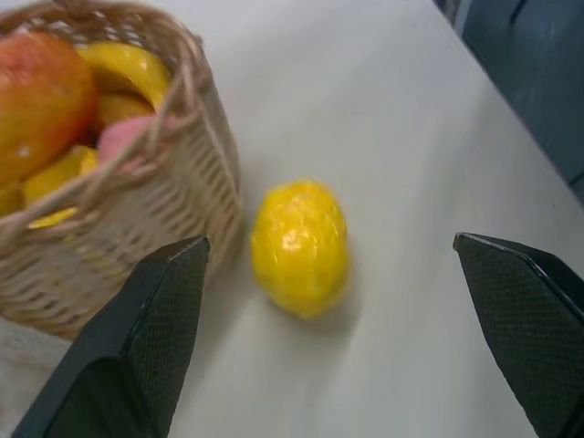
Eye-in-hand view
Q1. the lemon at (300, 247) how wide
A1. 50 mm

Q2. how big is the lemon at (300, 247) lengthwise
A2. 73 mm

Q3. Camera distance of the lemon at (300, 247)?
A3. 172 mm

